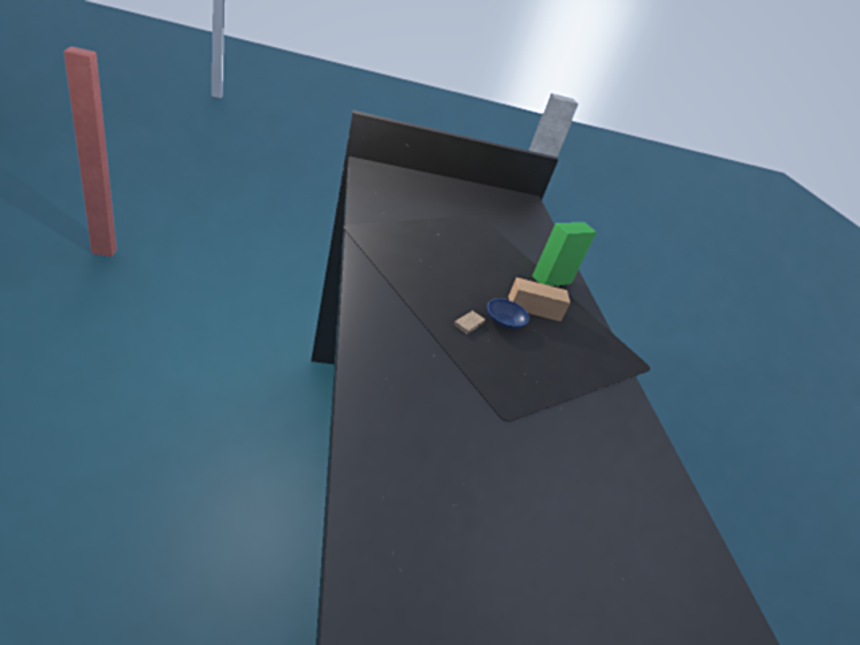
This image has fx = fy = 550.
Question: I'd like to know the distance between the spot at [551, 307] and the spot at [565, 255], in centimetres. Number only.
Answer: 13.6

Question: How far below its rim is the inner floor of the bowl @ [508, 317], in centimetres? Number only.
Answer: 2.0

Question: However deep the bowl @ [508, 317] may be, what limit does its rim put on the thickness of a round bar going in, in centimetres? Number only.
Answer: 7.7

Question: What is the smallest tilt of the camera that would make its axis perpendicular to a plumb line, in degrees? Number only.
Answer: 36

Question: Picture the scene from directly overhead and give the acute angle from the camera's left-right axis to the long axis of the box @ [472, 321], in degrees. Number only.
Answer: 51

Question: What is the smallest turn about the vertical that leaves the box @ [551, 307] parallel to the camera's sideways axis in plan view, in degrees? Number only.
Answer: 4

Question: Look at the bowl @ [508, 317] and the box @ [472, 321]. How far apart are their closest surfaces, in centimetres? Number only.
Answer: 1.1

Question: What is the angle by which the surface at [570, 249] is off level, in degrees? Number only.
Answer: 90

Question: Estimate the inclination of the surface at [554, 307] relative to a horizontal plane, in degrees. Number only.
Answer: 89

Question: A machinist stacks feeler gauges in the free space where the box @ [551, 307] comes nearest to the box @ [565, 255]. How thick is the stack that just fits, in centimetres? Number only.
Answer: 7.0

